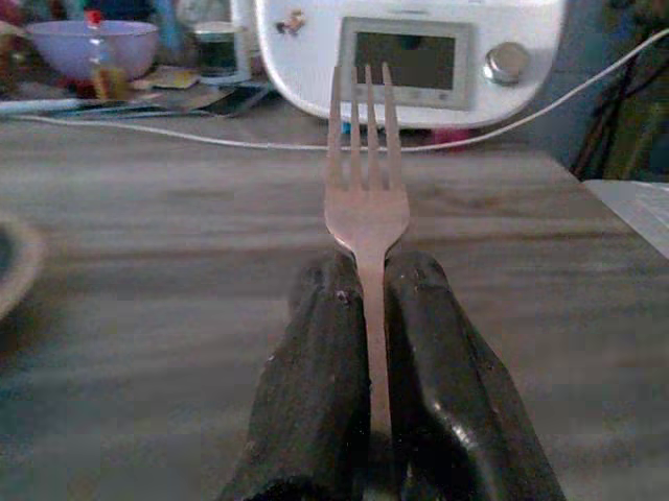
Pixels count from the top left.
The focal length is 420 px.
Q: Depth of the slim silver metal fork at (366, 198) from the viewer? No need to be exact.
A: 13 centimeters
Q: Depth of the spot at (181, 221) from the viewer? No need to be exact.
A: 24 centimeters
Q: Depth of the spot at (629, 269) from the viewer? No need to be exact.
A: 23 centimeters
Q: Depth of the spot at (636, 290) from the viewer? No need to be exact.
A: 21 centimeters
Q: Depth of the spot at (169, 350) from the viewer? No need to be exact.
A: 16 centimeters
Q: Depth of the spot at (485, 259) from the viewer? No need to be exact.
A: 23 centimeters
